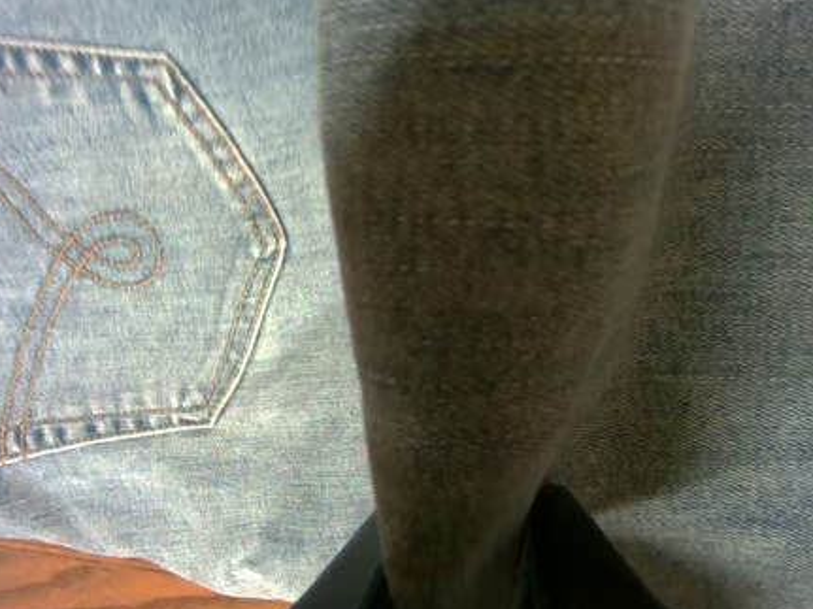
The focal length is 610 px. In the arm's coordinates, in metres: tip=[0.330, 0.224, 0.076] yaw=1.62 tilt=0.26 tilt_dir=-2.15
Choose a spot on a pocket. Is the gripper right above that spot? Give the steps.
Pocket: pixel (82, 238)
Spot straight below the gripper: (476, 515)
Gap right in the image ≈ -0.141 m
Gap up in the image ≈ 0.023 m
Image right, in the arm's axes = (cos(yaw), sin(yaw)) = (cos(1.62), sin(1.62)) = (-0.049, 0.999)
Image up, in the arm's axes = (-sin(yaw), cos(yaw)) = (-0.999, -0.049)
Move = gap right * image right + gap up * image up = -0.141 * (-0.049, 0.999) + 0.023 * (-0.999, -0.049) = (-0.016, -0.142) m
Goal = tip + move = (0.330, 0.224) + (-0.016, -0.142) = (0.314, 0.082) m
Length of the move = sqrt((-0.016)^2 + (-0.142)^2) = 0.143 m
Lined up (within 0.02 m)? 0.143 >= 0.02, so no
